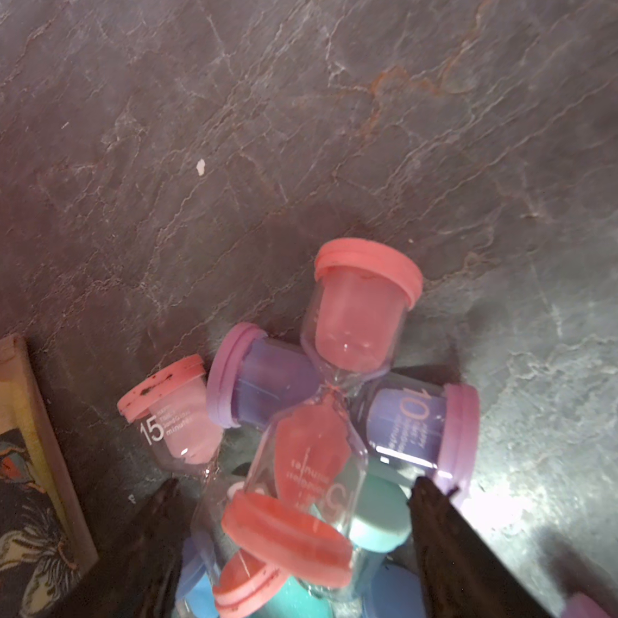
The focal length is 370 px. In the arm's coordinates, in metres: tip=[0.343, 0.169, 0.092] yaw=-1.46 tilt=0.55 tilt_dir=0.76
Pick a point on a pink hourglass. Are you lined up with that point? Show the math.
Pink hourglass: pixel (318, 445)
Where the gripper would land: (313, 475)
Gap right in the picture ≈ -0.001 m
Gap up in the picture ≈ 0.005 m
Picture right, in the arm's axes = (cos(yaw), sin(yaw)) = (cos(-1.46), sin(-1.46)) = (0.111, -0.994)
Picture up, in the arm's axes = (-sin(yaw), cos(yaw)) = (0.994, 0.111)
Move = gap right × picture right + gap up × picture up = -0.001 × (0.111, -0.994) + 0.005 × (0.994, 0.111) = (0.005, 0.002) m
Target = tip + move = (0.343, 0.169) + (0.005, 0.002) = (0.348, 0.171) m
Distance to move = √(0.005² + 0.002²) = 0.005 m
Lined up (within 0.02 m)? 0.005 < 0.02, so yes
